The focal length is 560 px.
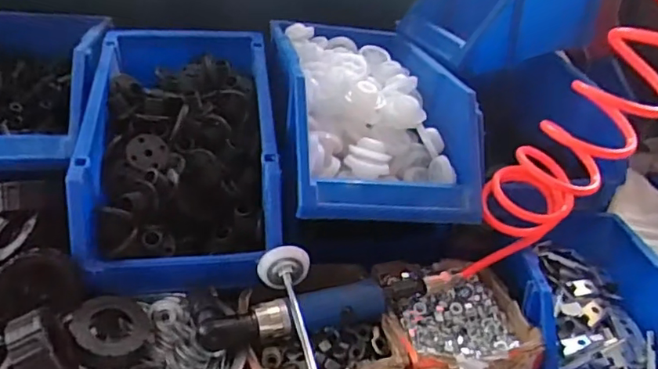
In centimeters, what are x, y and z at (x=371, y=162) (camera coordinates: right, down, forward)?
(4.6, -2.4, 60.1)

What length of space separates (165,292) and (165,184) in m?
0.111

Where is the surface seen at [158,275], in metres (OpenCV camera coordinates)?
(-0.168, 0.090, 0.549)

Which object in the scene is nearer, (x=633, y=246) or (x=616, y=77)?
(x=633, y=246)

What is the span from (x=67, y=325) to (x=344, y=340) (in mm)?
251

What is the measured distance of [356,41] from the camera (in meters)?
0.779

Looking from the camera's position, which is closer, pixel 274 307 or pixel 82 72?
pixel 274 307

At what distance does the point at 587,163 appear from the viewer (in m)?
0.569

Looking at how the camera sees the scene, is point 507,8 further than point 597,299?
Yes

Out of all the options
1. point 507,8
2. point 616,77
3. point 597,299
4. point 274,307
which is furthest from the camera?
point 616,77

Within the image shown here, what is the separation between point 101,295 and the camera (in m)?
0.528

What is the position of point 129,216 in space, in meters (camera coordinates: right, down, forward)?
(-0.192, 0.030, 0.535)

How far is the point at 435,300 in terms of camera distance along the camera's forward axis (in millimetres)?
590

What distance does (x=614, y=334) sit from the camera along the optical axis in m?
0.580

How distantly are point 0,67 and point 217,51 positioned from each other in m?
0.306

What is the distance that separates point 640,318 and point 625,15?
641 mm

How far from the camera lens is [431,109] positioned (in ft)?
2.217

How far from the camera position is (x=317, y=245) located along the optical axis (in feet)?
2.217

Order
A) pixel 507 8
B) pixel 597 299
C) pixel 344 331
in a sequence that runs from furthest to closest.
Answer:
pixel 507 8 > pixel 597 299 > pixel 344 331

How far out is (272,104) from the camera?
631 mm

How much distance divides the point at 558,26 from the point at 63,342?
0.699 m

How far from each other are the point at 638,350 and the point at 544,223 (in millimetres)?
152

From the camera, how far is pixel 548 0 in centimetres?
70.4
